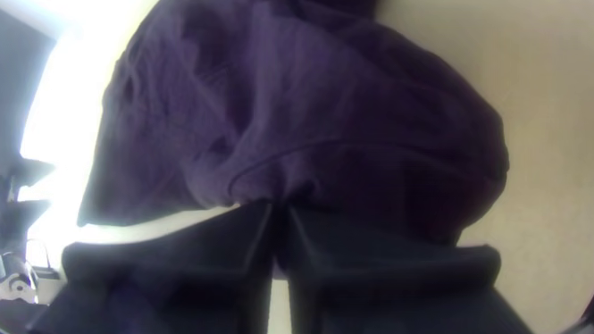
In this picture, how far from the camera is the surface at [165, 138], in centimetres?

approximately 31.5 centimetres

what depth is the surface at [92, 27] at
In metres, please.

approximately 0.626 metres

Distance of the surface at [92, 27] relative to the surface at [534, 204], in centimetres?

approximately 94.3 centimetres

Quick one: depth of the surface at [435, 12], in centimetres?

approximately 24.3 centimetres

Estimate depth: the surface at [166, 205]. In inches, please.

approximately 11.9 inches

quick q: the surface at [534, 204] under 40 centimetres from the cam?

yes

